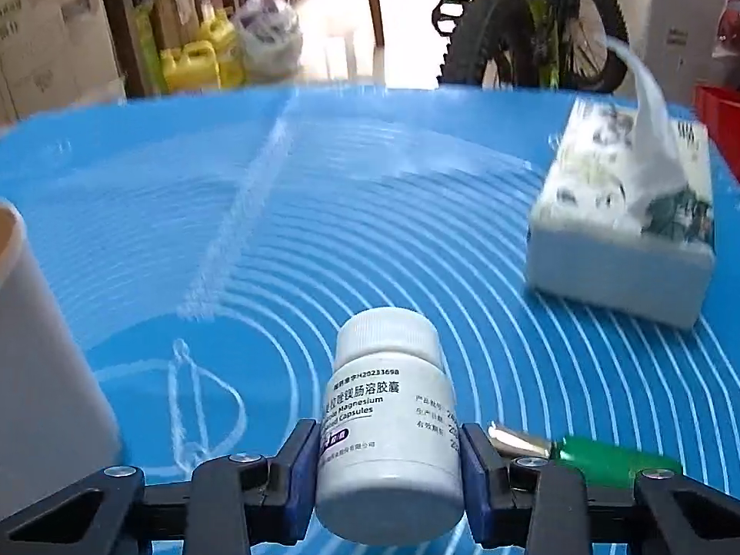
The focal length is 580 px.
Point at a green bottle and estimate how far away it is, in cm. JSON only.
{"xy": [606, 458], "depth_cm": 19.0}
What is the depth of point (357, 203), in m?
0.348
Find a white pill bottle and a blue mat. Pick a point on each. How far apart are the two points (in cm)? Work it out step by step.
White pill bottle: at (387, 427), depth: about 12.0 cm
Blue mat: at (318, 197), depth: about 35.6 cm
Gap across the image: about 10.5 cm
Depth gap = 35.6 - 12.0 = 23.6 cm
Distance = sqrt(gap across the image^2 + depth gap^2) = sqrt(10.5^2 + 23.6^2) = 25.8 cm
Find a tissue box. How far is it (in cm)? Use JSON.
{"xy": [625, 235], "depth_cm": 23.7}
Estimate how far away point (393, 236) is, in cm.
32.3
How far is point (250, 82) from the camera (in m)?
1.534
